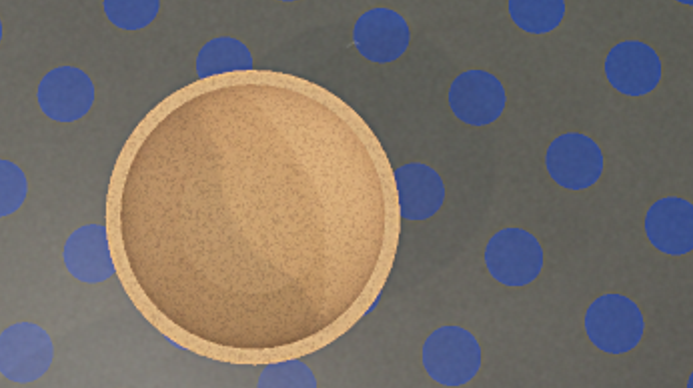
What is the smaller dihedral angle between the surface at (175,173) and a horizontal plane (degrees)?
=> 38
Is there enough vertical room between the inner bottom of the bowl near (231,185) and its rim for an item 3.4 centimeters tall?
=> No.
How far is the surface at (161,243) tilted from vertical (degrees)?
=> 50
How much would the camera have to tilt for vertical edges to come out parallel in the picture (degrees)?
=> 82
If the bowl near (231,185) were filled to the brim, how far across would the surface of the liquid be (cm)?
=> 7.4
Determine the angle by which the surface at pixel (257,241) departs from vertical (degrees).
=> 90
